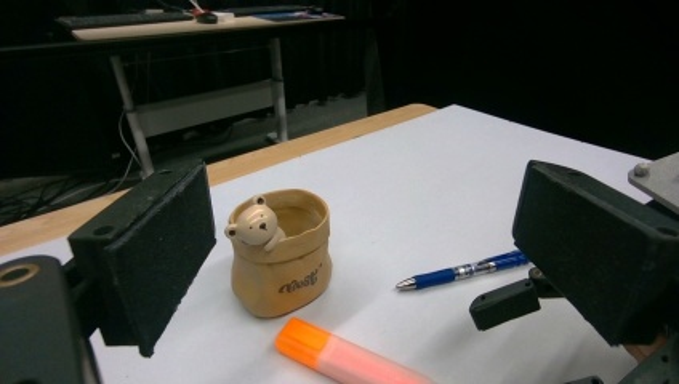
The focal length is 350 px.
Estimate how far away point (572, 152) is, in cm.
54.4
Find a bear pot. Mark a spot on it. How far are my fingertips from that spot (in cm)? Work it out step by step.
Where the fingertips would meet: pixel (370, 198), depth ≈ 11.2 cm
Bear pot: pixel (281, 250), depth ≈ 24.9 cm
Ahead = object depth − fingertip depth = 24.9 − 11.2 = 13.7 cm
Right of the fingertips ≈ -5.2 cm
Down from the fingertips ≈ 3.9 cm
Straight-line distance = √(ahead² + right² + down²) = √(13.7² + (-5.2)² + 3.9²) = 15.2 cm
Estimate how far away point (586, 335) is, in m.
0.27
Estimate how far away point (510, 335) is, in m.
0.27
